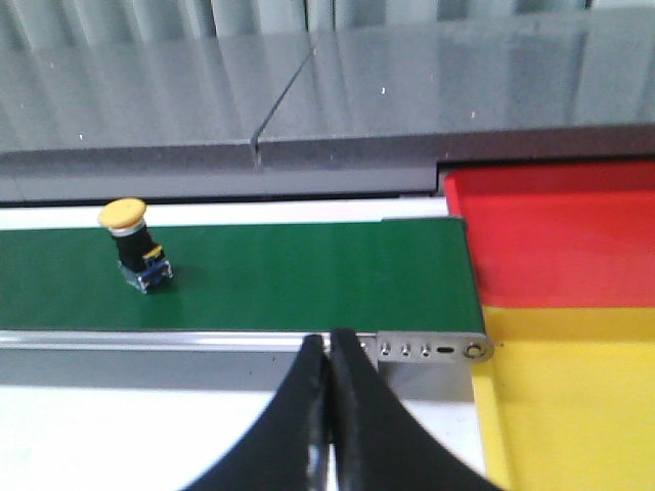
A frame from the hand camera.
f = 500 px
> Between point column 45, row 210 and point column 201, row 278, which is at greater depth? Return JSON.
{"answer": "point column 45, row 210"}
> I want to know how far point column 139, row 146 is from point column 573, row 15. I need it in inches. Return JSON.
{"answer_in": 33.9}
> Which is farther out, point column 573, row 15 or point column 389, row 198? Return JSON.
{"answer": "point column 573, row 15"}
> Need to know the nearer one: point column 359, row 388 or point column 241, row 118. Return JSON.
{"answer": "point column 359, row 388"}
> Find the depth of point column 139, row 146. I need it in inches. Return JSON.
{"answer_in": 25.1}
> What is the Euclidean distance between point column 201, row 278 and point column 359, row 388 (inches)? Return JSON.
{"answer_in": 14.7}
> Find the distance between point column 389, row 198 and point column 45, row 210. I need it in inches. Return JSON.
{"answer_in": 19.2}
